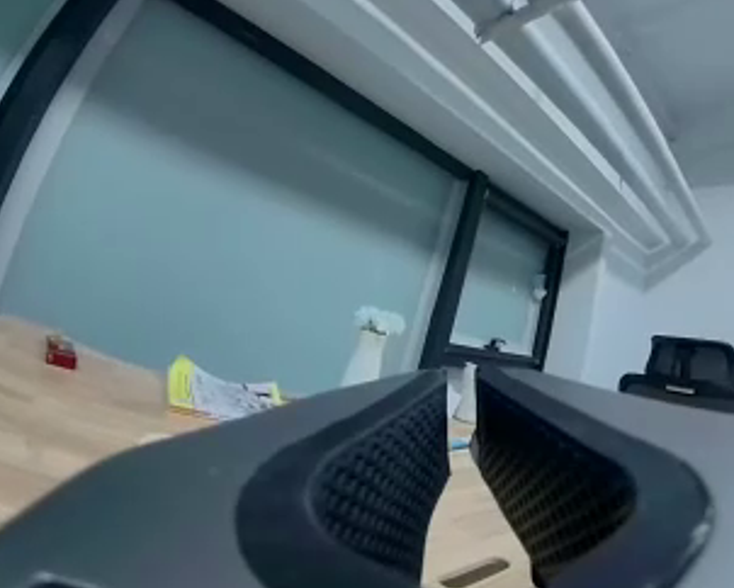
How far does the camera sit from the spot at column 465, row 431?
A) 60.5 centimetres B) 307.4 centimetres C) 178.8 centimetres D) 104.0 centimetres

D

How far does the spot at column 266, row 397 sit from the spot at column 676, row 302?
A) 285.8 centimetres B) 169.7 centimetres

A

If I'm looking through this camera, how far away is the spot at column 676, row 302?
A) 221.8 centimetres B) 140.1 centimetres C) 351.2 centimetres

A

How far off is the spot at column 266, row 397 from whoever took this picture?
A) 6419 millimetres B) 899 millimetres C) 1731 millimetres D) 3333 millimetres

B

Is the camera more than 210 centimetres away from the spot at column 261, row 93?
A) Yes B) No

B

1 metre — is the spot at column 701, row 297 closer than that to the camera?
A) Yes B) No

B

